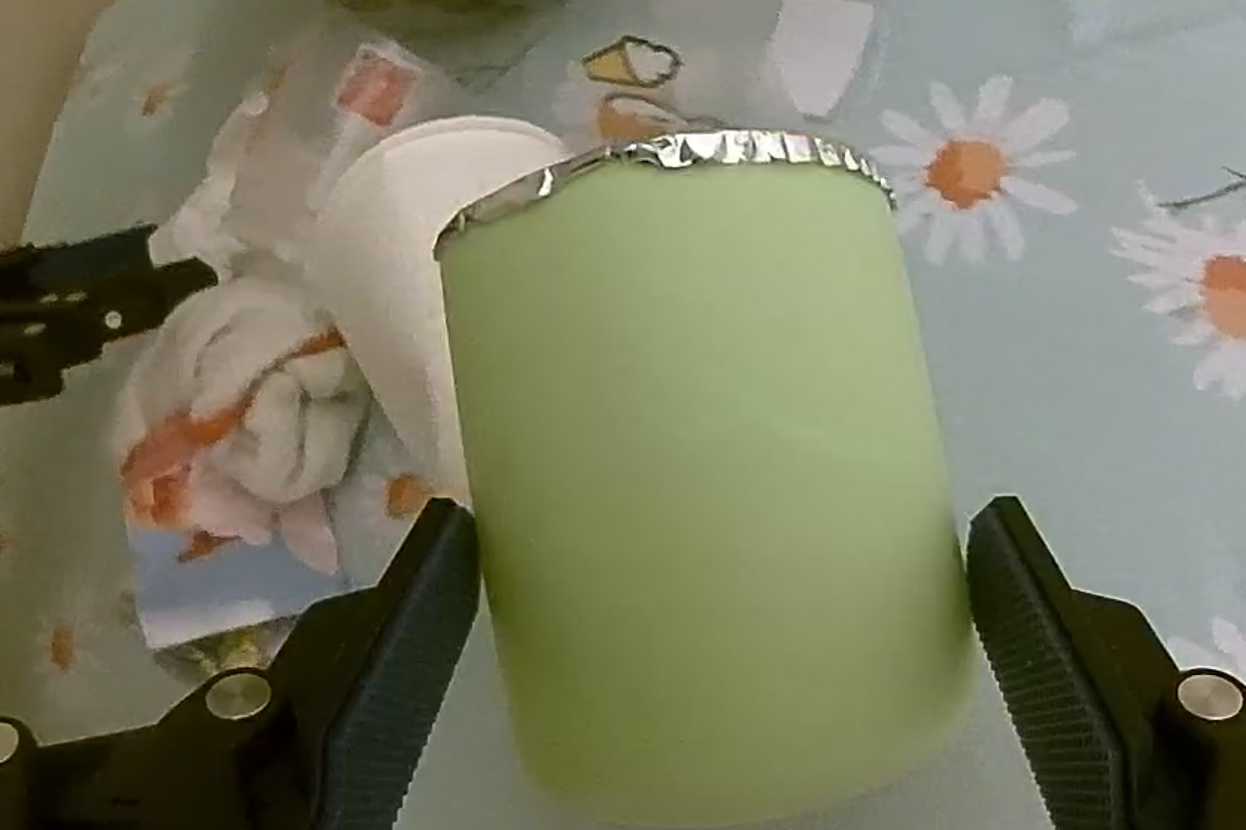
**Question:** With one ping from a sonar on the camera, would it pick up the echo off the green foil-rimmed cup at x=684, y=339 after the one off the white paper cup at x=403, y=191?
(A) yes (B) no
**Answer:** B

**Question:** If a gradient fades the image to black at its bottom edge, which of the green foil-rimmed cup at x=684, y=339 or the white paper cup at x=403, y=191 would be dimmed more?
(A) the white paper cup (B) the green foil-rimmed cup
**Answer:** B

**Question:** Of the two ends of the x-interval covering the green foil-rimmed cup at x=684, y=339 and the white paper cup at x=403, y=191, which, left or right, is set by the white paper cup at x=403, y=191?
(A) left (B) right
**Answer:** A

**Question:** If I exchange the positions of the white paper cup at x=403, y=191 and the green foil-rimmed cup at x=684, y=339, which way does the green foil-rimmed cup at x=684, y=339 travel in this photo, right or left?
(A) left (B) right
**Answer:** A

